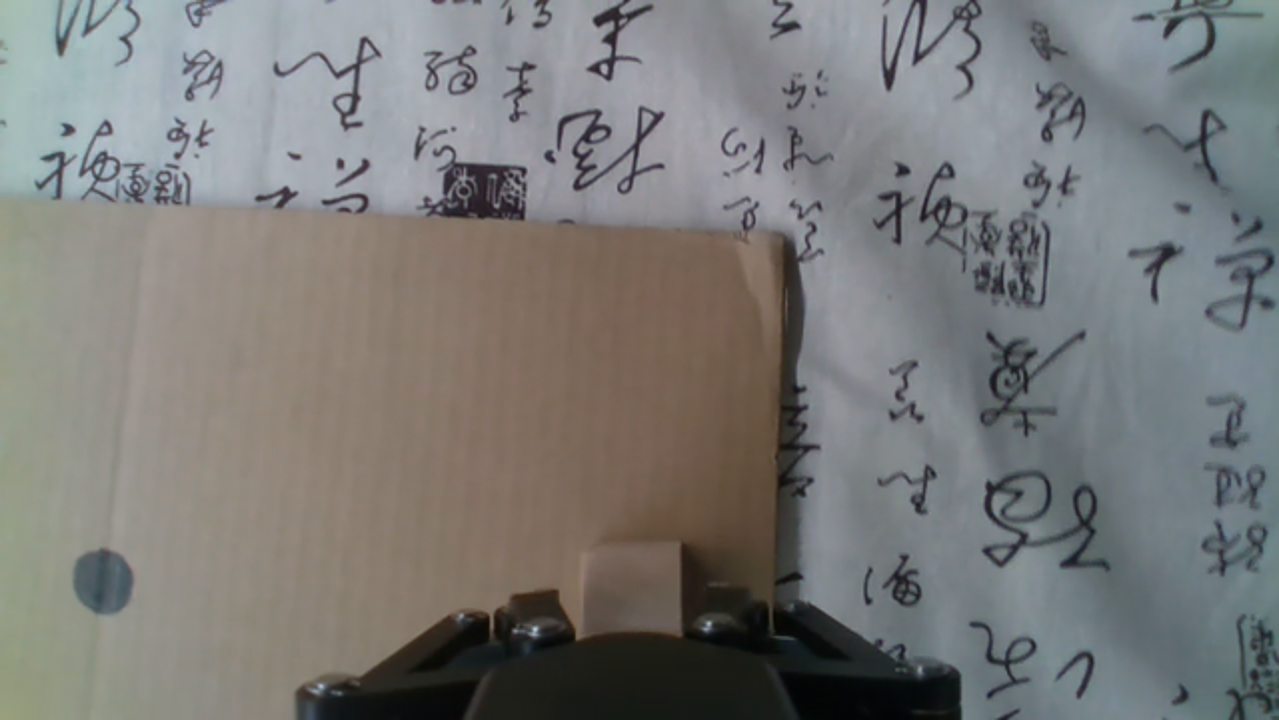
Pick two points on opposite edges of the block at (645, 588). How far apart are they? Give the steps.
Real span ~ 3.0 cm
Edge pixels: (581, 590), (681, 588)
Apparent span = sqrt((681 - 581)**2 + (590 - 588)**2) = 100 px
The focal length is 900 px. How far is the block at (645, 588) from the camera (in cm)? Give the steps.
Distance from the camera = focal length * real span / apparent span = 900 * 3.0 / 100 = 27.0 cm
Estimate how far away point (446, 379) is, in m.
0.31
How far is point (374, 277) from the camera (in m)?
0.31
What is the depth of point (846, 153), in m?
0.31
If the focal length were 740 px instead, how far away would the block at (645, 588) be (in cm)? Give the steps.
Distance from the camera = focal length * real span / apparent span = 740 * 3.0 / 100 = 22.2 cm
